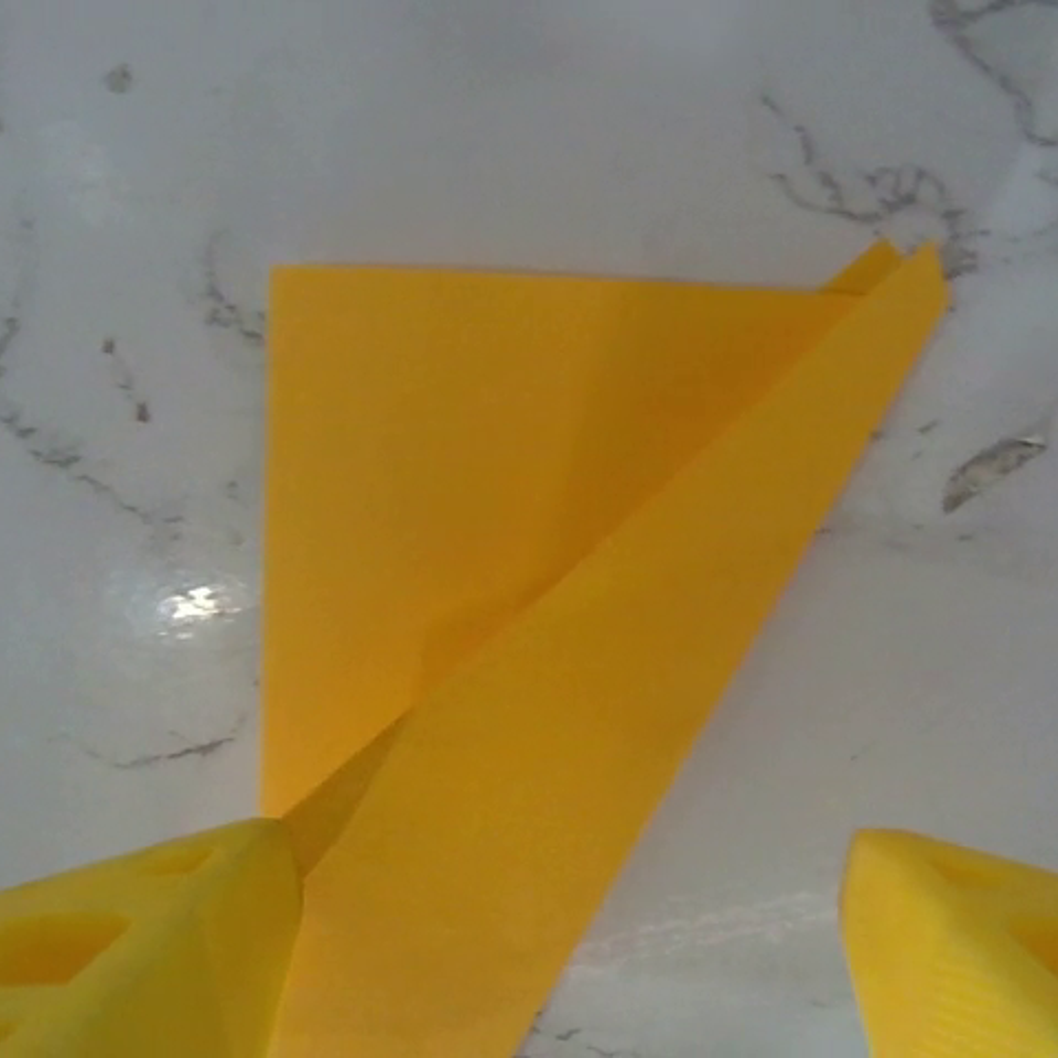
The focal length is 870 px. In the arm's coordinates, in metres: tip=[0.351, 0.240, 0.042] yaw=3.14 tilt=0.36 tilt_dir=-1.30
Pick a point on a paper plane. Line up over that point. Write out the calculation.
Paper plane: pixel (569, 598)
Going straight down, the gripper lands at: (593, 787)
Gap right in the image ≈ -0.003 m
Gap up in the image ≈ 0.026 m
Image right, in the arm's axes = (cos(yaw), sin(yaw)) = (cos(3.14), sin(3.14)) = (-1.000, 0.002)
Image up, in the arm's axes = (-sin(yaw), cos(yaw)) = (-0.002, -1.000)
Move = gap right × image right + gap up × image up = -0.003 × (-1.000, 0.002) + 0.026 × (-0.002, -1.000) = (0.003, -0.026) m
New position = tip + move = (0.351, 0.240) + (0.003, -0.026) = (0.354, 0.214) m
Length of the move = √(0.003² + (-0.026)²) = 0.026 m
Lined up already (within 0.02 m)? 0.026 ≥ 0.02, so no
